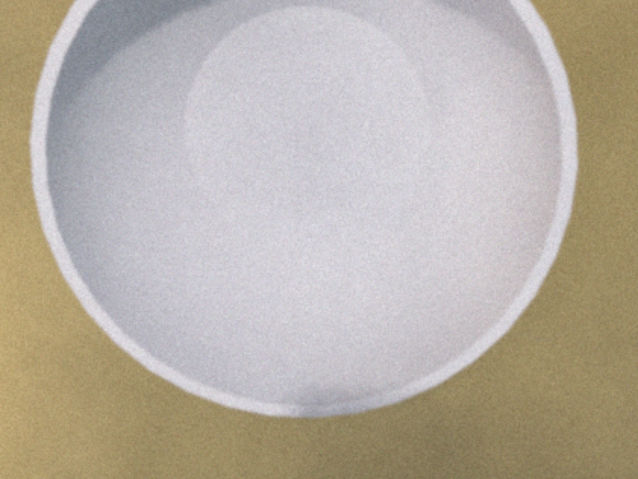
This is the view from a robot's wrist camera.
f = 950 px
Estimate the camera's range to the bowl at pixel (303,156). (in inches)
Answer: 9 in
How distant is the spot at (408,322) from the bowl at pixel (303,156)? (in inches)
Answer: 2 in
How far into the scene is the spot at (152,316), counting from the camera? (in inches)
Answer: 9 in
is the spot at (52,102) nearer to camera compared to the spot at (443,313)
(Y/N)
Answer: Y
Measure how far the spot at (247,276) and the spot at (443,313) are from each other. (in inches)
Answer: 2 in
